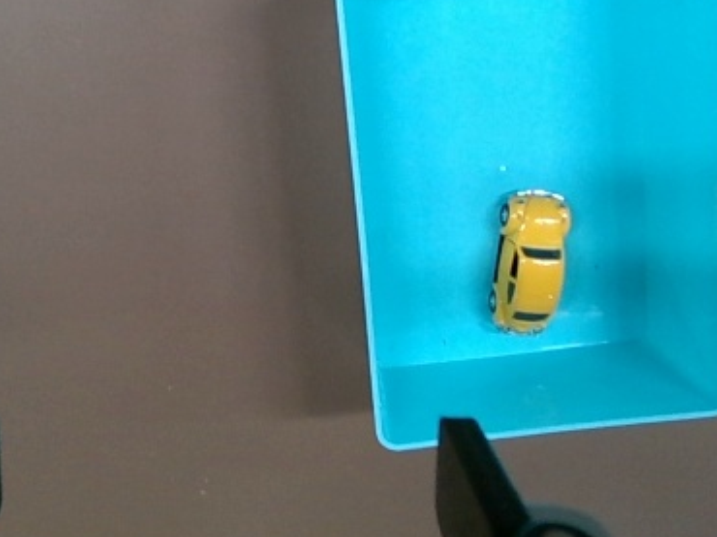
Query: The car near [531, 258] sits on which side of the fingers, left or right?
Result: right
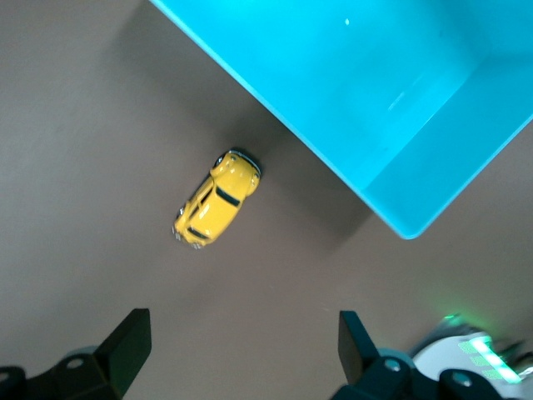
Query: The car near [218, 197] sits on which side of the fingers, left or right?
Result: left
